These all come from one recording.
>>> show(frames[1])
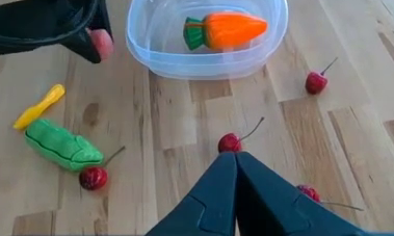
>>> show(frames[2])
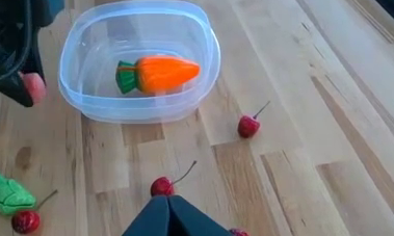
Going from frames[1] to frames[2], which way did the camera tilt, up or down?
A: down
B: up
B
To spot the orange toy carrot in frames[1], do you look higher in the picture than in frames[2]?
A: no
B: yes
B
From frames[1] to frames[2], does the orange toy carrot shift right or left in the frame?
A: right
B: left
B
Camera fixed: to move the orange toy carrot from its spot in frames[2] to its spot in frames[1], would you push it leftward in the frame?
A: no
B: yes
A
